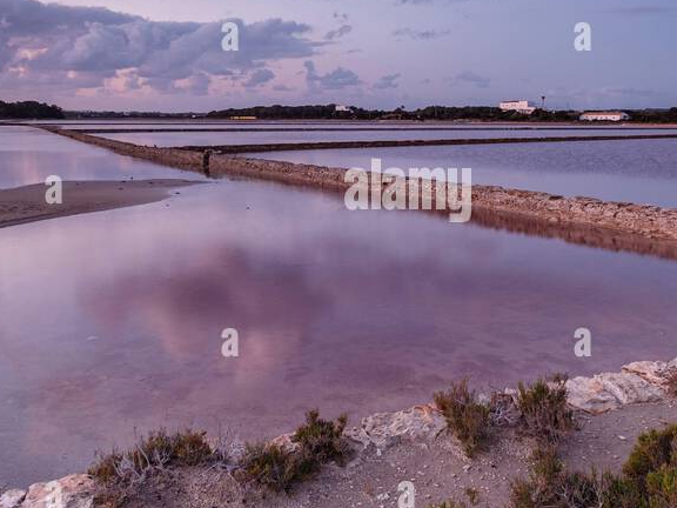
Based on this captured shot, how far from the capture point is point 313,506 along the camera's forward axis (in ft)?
18.0

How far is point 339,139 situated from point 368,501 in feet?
247

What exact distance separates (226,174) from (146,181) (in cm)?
688

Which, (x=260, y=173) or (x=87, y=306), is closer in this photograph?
(x=87, y=306)

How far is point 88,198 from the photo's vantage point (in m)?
30.9

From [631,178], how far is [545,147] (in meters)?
28.4

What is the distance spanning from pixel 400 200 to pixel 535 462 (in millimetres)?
24494

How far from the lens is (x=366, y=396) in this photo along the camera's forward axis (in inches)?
332

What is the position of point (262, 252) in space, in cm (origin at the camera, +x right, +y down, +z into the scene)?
(-206, -6, 1834)

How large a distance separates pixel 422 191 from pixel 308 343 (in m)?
20.2

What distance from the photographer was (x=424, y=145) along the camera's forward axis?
2678 inches

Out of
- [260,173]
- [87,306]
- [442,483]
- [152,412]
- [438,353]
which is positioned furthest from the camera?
[260,173]

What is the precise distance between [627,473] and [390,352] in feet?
17.0

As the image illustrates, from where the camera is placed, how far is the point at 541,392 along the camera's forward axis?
6505mm

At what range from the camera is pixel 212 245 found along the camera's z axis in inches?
767

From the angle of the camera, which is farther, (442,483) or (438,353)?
(438,353)

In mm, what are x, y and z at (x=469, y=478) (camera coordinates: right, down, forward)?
(1267, 2106, 5772)

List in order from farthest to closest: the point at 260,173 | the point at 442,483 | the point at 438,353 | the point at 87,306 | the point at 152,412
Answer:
1. the point at 260,173
2. the point at 87,306
3. the point at 438,353
4. the point at 152,412
5. the point at 442,483

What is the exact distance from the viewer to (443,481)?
5747 mm

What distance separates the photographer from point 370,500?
18.2 feet

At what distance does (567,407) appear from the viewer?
6576 millimetres

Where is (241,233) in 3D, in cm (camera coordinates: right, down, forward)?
(-311, -71, 2149)
